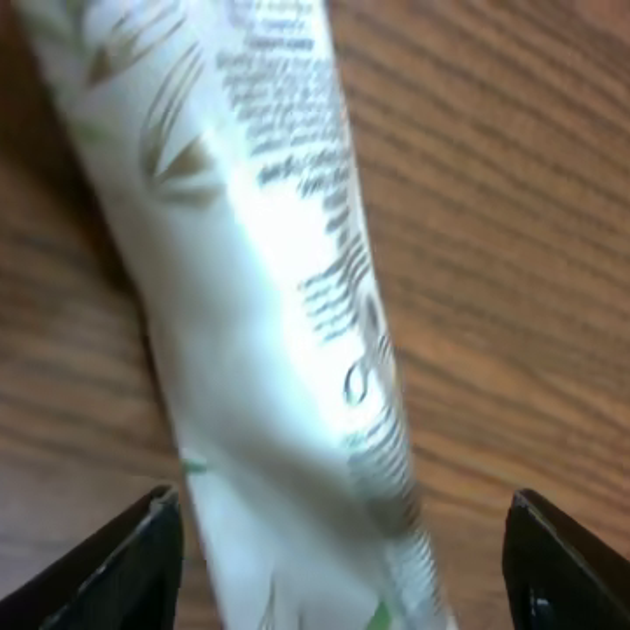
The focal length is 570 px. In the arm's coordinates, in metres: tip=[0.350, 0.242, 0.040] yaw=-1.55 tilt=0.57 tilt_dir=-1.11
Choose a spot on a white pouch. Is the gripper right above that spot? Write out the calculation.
White pouch: at (279, 298)
Where the gripper would land: (318, 499)
Gap right in the image ~ -0.008 m
Gap up in the image ~ 0.038 m
Image right, in the arm's axes = (cos(yaw), sin(yaw)) = (cos(-1.55), sin(-1.55)) = (0.021, -1.000)
Image up, in the arm's axes = (-sin(yaw), cos(yaw)) = (1.000, 0.021)
Move = gap right * image right + gap up * image up = -0.008 * (0.021, -1.000) + 0.038 * (1.000, 0.021) = (0.038, 0.009) m
Goal = tip + move = (0.350, 0.242) + (0.038, 0.009) = (0.388, 0.251) m
Distance to move = sqrt(0.038**2 + 0.009**2) = 0.039 m
Lined up (within 0.02 m)? 0.039 >= 0.02, so no
